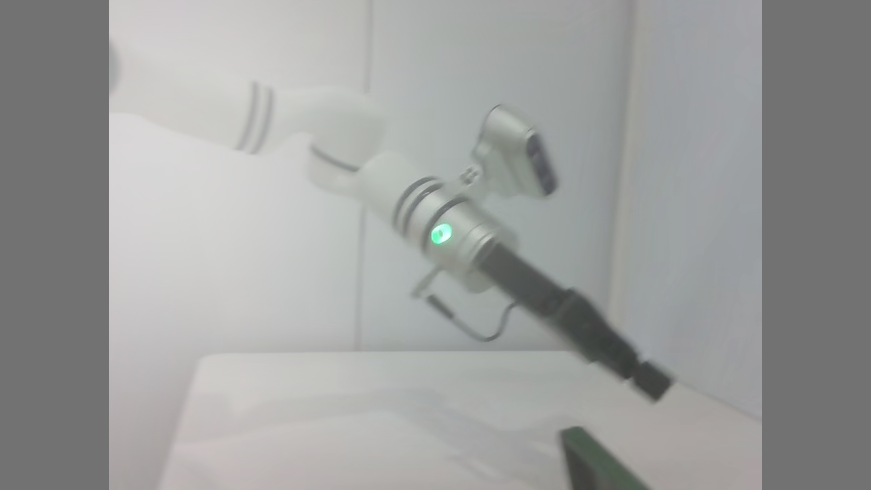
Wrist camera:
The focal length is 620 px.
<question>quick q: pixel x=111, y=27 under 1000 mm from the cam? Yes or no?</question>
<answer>yes</answer>
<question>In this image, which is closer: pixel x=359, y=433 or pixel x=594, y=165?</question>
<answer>pixel x=359, y=433</answer>
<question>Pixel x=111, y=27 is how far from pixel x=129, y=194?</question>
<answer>186 mm</answer>
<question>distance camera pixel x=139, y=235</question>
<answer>736 mm</answer>
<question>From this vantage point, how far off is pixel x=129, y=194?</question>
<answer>725 mm</answer>
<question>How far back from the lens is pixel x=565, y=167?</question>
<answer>890 mm</answer>
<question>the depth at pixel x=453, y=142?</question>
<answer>828 mm</answer>
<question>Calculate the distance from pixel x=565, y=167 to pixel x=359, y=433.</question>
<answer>497 mm</answer>
